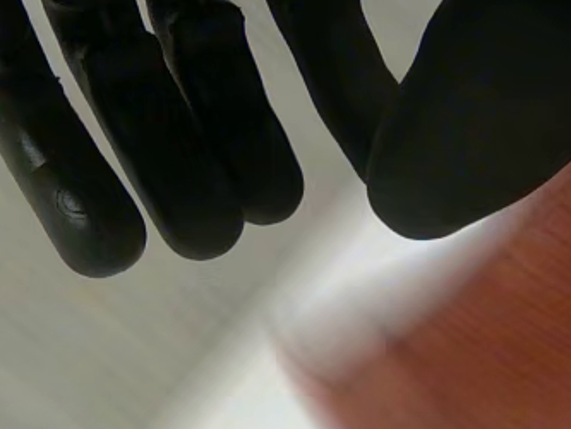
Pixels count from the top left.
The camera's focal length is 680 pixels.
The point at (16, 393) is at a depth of 628 millimeters.
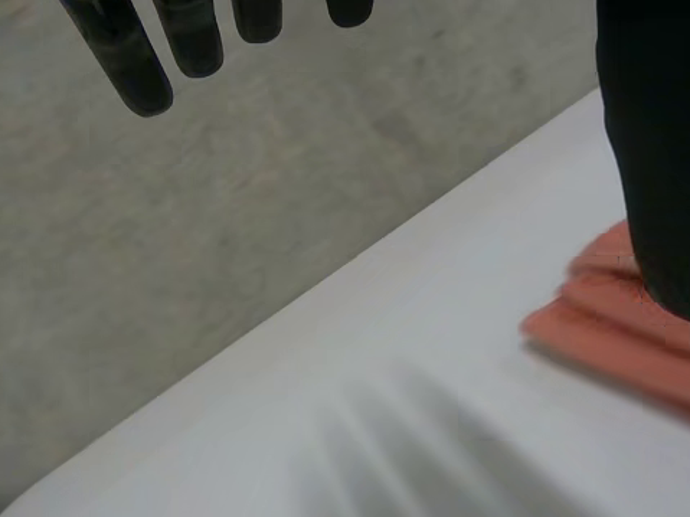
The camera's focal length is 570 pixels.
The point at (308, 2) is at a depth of 630 millimeters.
